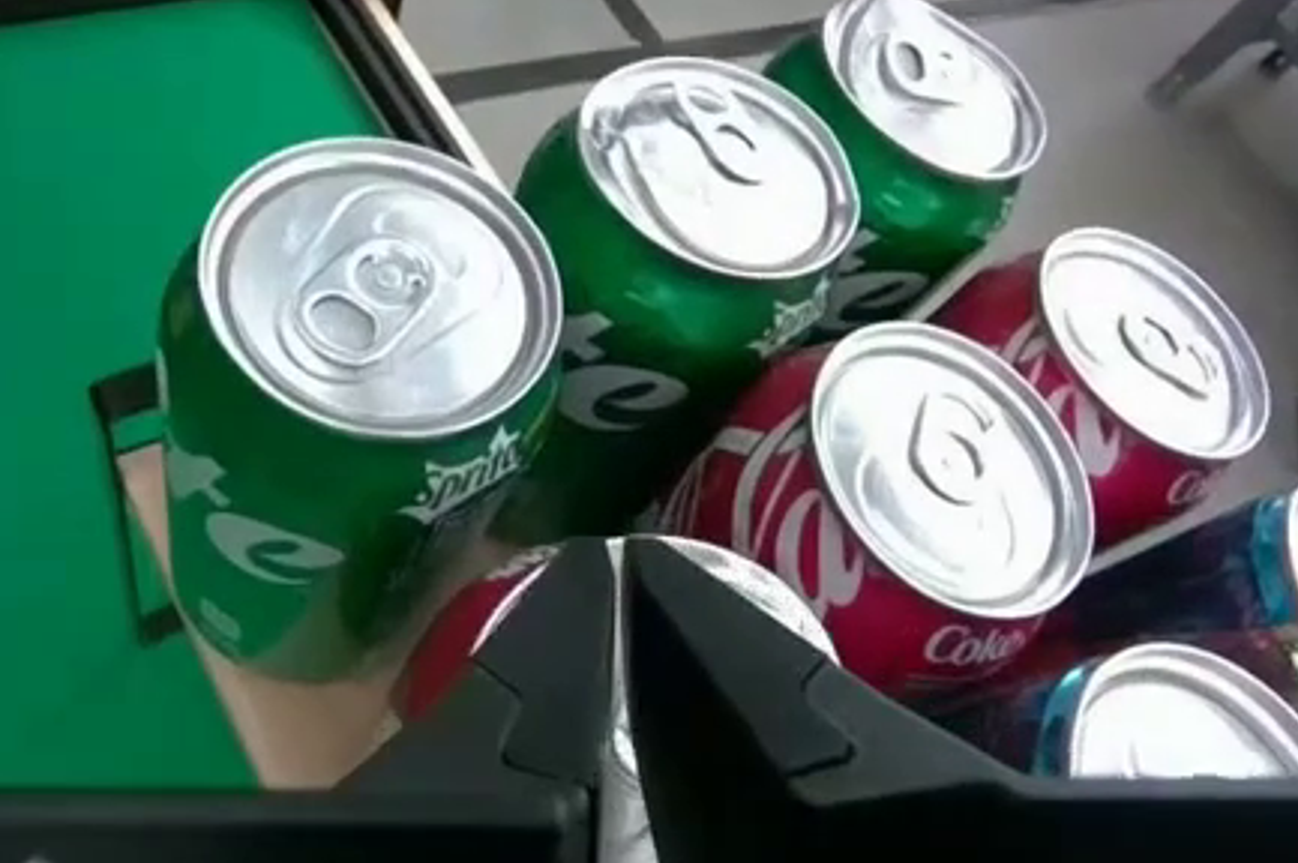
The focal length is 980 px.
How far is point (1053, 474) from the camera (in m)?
0.166
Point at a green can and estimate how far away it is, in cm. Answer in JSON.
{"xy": [687, 199], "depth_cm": 16.9}
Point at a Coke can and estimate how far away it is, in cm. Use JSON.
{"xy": [888, 477], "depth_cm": 15.5}
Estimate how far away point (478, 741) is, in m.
0.063
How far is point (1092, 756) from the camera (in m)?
0.129
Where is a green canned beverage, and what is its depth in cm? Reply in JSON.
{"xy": [361, 292], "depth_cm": 14.5}
